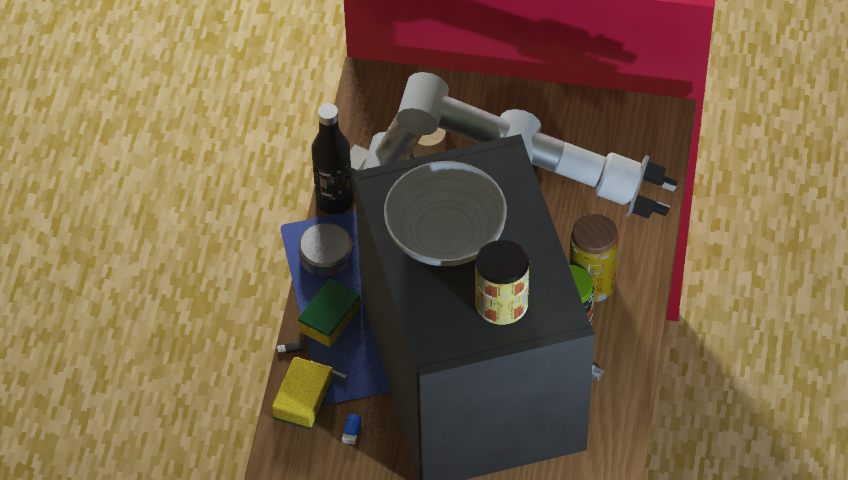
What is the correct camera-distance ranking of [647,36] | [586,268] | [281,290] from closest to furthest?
[586,268] → [647,36] → [281,290]

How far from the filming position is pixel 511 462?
12.797 feet

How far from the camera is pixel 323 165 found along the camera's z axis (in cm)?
408.4

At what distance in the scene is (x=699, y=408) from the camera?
190.58 inches

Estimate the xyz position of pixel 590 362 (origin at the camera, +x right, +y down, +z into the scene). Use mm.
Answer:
(236, 174, 3729)

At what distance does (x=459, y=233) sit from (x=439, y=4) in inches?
25.95

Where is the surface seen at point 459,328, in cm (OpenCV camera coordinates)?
(5.0, 12.4, 368.0)

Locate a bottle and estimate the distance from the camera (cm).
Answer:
[331,164], 407.9 cm

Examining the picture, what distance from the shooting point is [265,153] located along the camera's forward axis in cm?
519.2

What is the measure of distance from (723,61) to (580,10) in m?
1.104

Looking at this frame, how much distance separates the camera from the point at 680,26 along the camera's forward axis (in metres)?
4.251

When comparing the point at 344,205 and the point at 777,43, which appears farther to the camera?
the point at 777,43

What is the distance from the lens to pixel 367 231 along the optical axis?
12.547ft

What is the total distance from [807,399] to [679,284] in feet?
1.041

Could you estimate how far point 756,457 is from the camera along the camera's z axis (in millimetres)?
4779

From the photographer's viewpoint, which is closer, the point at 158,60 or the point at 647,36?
the point at 647,36

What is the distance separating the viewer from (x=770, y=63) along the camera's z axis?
5302mm

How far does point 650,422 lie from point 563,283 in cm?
35.1
